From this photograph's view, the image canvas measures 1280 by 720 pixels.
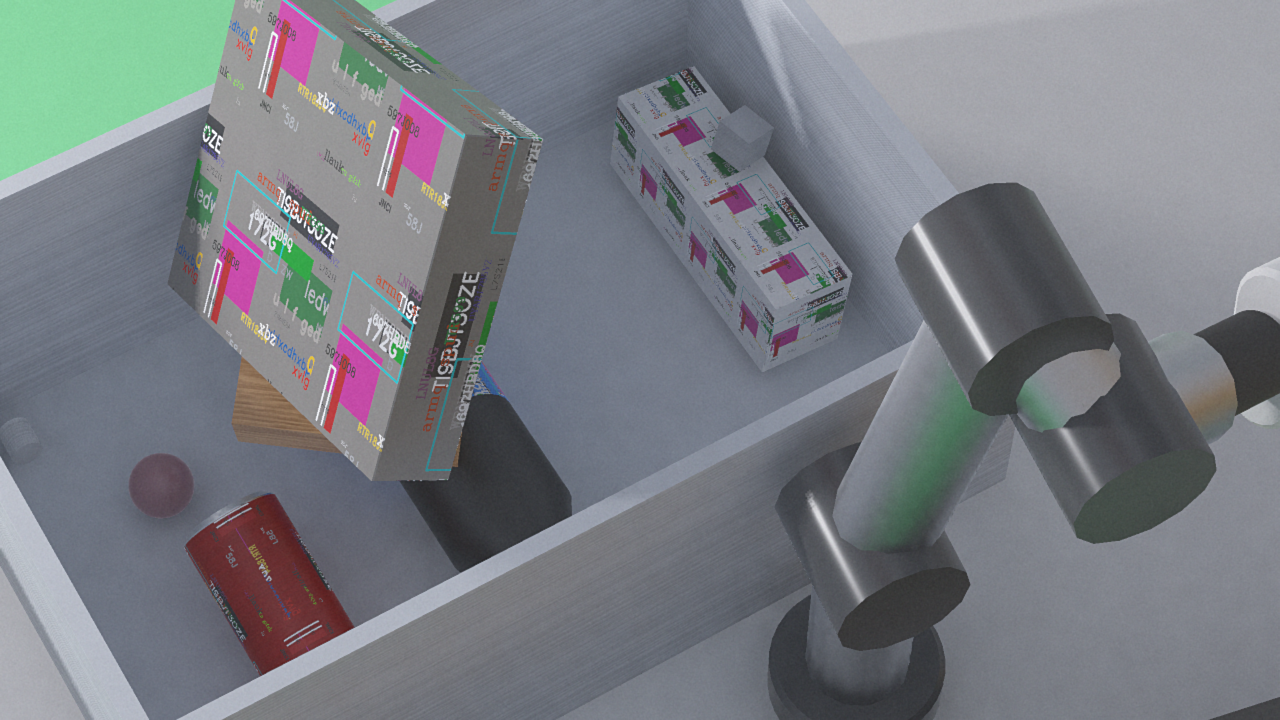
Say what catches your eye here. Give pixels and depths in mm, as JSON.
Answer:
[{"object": "ball", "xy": [161, 485], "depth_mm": 2041}, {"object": "box", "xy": [729, 222], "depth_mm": 2105}]

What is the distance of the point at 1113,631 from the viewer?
2.031 metres

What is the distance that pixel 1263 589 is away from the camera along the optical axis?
80.60 inches

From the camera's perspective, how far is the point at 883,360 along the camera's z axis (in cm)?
188.2

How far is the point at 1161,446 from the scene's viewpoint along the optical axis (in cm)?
164.6

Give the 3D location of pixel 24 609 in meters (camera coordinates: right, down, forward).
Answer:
(-0.398, 0.161, 2.039)

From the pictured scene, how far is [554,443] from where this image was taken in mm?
2104

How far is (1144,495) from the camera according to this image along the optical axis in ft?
5.498

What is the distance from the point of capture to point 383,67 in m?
1.822

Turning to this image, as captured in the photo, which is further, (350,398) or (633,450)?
(633,450)

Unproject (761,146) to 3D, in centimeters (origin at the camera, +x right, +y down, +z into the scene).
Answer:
(8.2, -14.4, 212.7)

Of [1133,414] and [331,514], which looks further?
[331,514]

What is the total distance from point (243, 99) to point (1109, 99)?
0.663 meters

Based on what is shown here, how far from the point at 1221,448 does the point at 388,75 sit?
2.125ft

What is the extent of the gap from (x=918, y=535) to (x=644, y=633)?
0.245 meters

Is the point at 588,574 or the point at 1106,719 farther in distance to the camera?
the point at 1106,719

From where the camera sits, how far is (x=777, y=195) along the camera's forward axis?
83.54 inches

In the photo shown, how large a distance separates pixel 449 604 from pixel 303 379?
0.585ft
